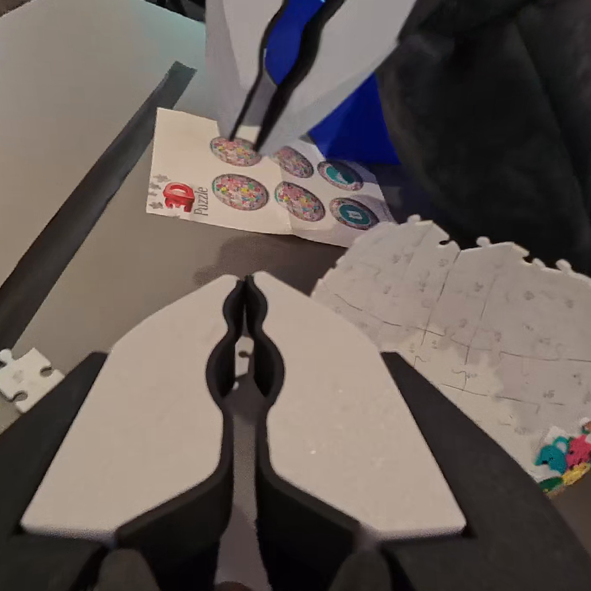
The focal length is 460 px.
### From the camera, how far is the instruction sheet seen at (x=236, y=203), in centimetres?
35.2 cm

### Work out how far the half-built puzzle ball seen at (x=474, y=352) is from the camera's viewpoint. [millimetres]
264 mm

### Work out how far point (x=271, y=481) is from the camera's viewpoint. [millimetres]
69 mm

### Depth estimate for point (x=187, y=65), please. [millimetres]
484 mm

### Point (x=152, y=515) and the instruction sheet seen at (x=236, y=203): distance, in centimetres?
30.8 cm

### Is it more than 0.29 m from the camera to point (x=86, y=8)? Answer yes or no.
Yes

